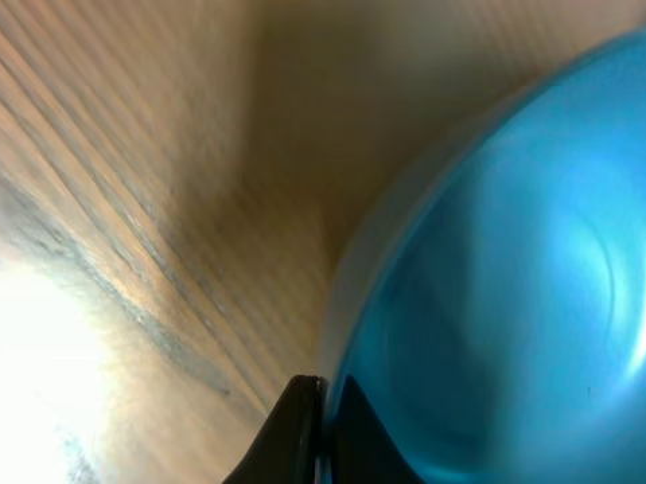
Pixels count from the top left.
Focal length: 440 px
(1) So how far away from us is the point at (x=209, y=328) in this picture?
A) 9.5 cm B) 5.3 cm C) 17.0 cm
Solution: C
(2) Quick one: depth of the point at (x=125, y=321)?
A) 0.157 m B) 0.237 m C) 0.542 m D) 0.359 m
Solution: A
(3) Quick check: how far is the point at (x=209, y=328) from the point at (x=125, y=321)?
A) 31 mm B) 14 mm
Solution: A
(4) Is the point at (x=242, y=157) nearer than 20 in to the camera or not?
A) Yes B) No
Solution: A
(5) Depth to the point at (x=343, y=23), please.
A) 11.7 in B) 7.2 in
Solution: B
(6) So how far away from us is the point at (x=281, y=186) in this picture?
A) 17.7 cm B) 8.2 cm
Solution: A
